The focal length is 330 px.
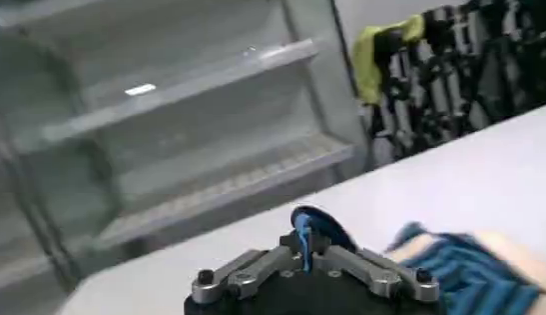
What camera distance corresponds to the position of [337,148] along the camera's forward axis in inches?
45.39

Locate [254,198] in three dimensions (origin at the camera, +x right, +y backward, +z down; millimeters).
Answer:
(-81, -1432, 178)

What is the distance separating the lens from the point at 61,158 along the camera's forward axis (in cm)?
108.3

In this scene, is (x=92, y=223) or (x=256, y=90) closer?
(x=92, y=223)

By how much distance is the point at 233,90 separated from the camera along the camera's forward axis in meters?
1.387

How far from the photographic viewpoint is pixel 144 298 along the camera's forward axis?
492 millimetres

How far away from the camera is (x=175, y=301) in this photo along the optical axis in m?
0.454

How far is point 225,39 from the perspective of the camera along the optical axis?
4.492 feet

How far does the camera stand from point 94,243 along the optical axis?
1.058 metres

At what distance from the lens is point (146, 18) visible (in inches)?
50.94

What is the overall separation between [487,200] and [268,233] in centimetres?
33.1

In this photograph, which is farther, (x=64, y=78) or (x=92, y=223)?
(x=64, y=78)

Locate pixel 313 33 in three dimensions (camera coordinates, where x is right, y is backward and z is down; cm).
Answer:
(14.1, -112.8, -42.4)

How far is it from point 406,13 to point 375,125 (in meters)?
0.712

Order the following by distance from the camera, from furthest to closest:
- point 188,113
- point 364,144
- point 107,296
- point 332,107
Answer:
point 188,113
point 332,107
point 364,144
point 107,296

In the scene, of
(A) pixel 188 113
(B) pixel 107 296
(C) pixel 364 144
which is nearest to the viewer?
(B) pixel 107 296

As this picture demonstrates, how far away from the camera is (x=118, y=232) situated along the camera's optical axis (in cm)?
106.5

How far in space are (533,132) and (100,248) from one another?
1.187m

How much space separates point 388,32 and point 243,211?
902 millimetres

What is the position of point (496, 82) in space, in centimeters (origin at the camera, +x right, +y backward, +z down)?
(99.5, -142.3, -33.3)

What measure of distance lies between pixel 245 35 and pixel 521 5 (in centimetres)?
114.7

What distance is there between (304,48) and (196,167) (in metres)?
0.685

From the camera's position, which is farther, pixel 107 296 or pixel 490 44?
pixel 490 44
